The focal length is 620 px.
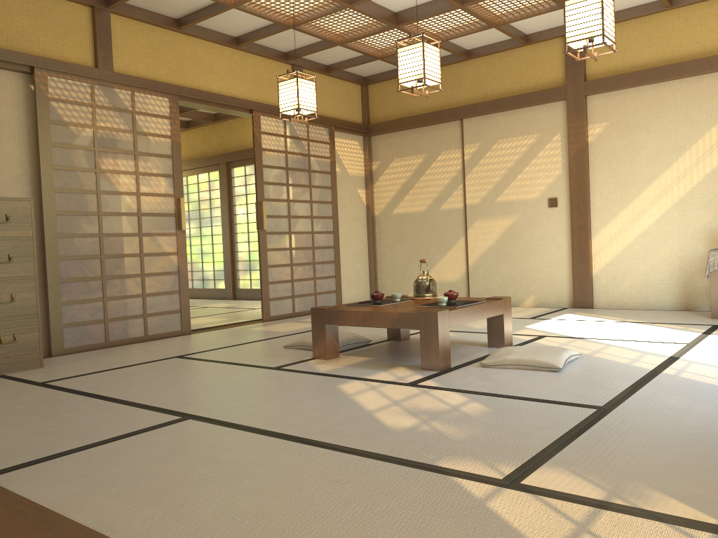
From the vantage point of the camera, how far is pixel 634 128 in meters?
6.23

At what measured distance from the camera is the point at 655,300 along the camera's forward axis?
619 cm

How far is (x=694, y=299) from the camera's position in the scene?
598 cm

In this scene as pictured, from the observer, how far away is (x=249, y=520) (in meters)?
1.71

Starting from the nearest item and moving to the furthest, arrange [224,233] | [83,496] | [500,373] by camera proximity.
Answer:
[83,496] < [500,373] < [224,233]

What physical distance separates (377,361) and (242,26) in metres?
3.90

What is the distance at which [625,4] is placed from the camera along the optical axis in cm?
604

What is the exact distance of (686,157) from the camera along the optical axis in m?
5.95

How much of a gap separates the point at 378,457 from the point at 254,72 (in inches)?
216

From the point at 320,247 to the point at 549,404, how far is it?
15.9 ft

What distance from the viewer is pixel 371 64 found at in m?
7.63

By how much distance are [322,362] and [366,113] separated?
16.1 feet

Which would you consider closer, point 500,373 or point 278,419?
point 278,419

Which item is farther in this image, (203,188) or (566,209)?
(203,188)

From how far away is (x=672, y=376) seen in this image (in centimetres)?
323

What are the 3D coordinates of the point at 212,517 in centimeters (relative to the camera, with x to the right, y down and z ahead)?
(-41, 70, 175)

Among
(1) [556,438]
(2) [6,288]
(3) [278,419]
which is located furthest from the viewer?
(2) [6,288]

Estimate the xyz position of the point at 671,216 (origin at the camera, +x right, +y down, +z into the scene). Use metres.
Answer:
(3.05, -0.51, 6.06)

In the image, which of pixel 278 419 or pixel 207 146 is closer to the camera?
pixel 278 419

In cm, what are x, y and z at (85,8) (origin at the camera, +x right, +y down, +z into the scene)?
(-231, -221, 526)

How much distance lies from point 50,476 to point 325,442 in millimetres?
970

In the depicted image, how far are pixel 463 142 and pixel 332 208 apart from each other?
175 centimetres

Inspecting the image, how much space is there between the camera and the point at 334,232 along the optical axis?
759 cm
